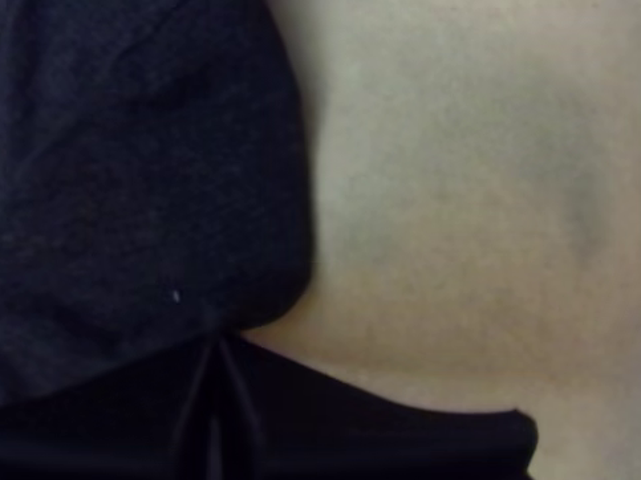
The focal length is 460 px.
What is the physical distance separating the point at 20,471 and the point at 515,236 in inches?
4.19

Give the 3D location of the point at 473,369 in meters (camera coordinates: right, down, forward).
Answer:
(0.039, 0.031, 0.105)

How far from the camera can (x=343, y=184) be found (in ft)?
0.375

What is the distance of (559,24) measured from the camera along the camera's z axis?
101 mm

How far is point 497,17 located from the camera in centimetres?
10.5

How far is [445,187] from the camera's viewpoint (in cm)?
10.8

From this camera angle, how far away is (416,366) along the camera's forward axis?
0.357ft

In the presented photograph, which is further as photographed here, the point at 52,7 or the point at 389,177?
the point at 52,7

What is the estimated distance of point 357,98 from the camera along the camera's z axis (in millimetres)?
114

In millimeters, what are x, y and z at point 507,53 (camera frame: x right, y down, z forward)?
(51, -47, 104)

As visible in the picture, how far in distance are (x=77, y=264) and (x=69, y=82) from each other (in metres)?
0.065

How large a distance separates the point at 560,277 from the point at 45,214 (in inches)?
5.75

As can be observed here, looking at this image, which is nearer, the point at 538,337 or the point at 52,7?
the point at 538,337

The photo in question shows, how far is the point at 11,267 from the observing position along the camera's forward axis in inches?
4.97

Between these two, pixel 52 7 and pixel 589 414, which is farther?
pixel 52 7

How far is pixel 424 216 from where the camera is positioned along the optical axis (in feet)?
0.359

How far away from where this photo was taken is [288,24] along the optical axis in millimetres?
116

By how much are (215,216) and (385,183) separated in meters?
0.043

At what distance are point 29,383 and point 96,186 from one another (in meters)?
0.074

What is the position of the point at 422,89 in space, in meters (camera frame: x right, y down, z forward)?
(0.027, -0.037, 0.110)
